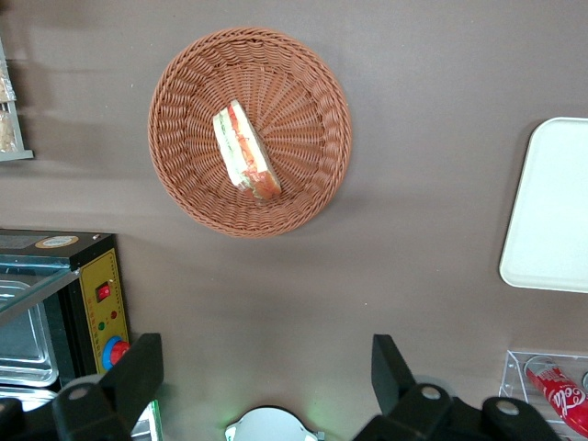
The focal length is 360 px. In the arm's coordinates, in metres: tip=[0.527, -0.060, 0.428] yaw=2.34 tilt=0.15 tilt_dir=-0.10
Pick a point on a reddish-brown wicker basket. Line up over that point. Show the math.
Reddish-brown wicker basket: pixel (288, 92)
Going straight down, the gripper lands at: (316, 193)
Gap right in the picture ≈ -0.043 m
Gap up in the picture ≈ 0.146 m
Picture right, in the arm's axes = (cos(yaw), sin(yaw)) = (cos(2.34), sin(2.34)) = (-0.696, 0.718)
Picture up, in the arm's axes = (-sin(yaw), cos(yaw)) = (-0.718, -0.696)
Move = gap right * picture right + gap up * picture up = -0.043 * (-0.696, 0.718) + 0.146 * (-0.718, -0.696) = (-0.075, -0.132) m
Target = tip + move = (0.527, -0.060) + (-0.075, -0.132) = (0.452, -0.192) m
Distance to move = sqrt((-0.075)^2 + (-0.132)^2) = 0.152 m
Lined up before moving (within 0.02 m)? 0.152 >= 0.02, so no
